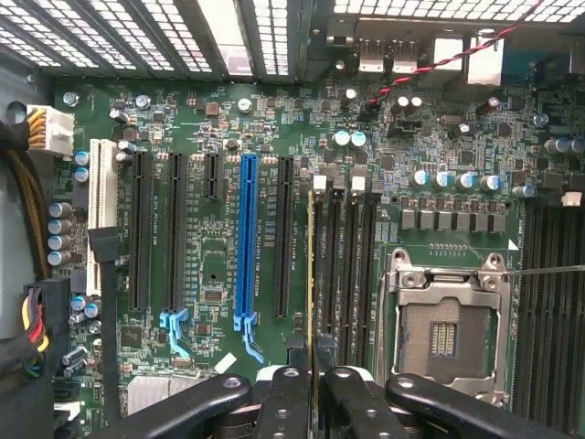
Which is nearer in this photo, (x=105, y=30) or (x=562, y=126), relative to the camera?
(x=105, y=30)

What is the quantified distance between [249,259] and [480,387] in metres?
0.153

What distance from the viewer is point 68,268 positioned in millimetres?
209

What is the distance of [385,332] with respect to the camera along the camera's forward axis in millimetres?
205

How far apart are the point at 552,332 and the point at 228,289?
192mm

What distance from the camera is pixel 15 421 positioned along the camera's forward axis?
16.3 cm

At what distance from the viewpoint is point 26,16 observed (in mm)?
142

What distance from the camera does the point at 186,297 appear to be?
8.27 inches

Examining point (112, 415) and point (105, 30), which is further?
point (112, 415)

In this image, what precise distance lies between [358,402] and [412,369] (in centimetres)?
14.1

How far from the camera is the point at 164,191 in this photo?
0.208m

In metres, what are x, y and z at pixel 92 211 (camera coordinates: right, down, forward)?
(-0.108, -0.007, 0.193)

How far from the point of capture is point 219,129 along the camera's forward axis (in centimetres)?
20.7

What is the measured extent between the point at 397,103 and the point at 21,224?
0.708 ft

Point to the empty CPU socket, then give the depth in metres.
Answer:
(443, 334), 0.208 metres

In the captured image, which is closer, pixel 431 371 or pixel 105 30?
pixel 105 30

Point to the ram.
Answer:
(311, 274)

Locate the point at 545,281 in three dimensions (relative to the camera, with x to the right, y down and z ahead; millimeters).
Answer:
(146, 33, 205)

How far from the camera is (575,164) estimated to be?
8.16 inches
